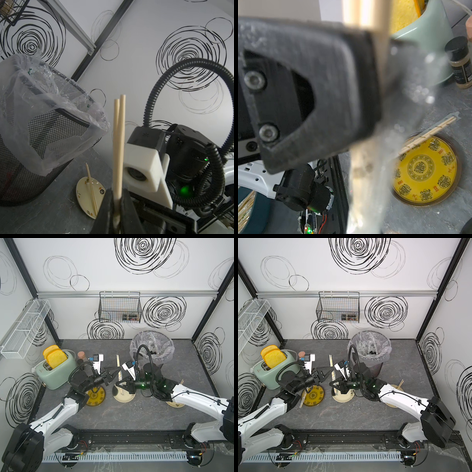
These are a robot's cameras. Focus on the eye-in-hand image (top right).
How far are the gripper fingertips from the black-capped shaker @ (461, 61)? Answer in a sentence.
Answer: It measures 36.0 cm.
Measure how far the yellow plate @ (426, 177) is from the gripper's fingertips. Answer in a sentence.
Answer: The fingertips are 25.9 cm from the yellow plate @ (426, 177).
